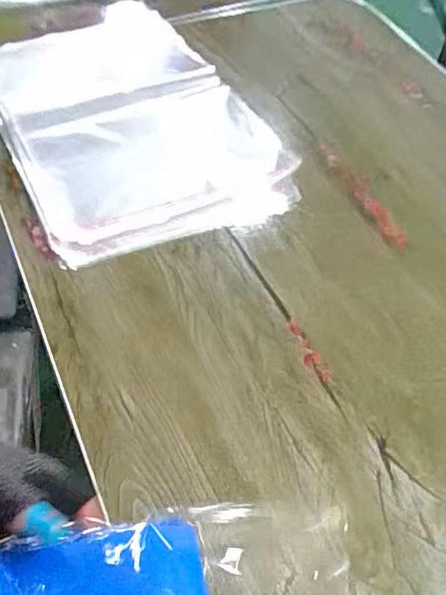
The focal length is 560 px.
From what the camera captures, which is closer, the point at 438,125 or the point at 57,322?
the point at 57,322

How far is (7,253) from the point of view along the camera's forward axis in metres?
0.991

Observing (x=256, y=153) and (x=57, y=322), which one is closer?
(x=57, y=322)

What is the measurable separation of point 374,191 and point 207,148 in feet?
0.628

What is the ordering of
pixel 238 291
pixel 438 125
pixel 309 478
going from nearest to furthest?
1. pixel 309 478
2. pixel 238 291
3. pixel 438 125

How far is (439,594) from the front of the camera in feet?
1.263

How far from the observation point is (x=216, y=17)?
919 mm

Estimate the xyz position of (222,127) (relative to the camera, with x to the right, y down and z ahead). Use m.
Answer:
(-0.008, -0.190, 0.718)

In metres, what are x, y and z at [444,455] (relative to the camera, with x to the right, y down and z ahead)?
(0.173, 0.129, 0.462)

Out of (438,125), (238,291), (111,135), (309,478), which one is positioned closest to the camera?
(309,478)

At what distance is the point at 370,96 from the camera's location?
784mm

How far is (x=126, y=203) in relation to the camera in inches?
24.56

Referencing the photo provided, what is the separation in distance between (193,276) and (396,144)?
33.0 centimetres

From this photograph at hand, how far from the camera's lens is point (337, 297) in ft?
1.860

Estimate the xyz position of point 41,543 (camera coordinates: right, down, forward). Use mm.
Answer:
(-106, 145, 296)

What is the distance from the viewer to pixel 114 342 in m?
0.493

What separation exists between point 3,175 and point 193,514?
438mm

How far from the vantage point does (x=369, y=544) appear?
0.401 metres

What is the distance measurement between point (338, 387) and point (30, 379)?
2.182ft

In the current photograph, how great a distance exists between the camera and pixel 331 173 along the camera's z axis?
27.44 inches

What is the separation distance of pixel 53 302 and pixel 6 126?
0.834 ft

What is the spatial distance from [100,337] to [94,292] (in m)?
0.055
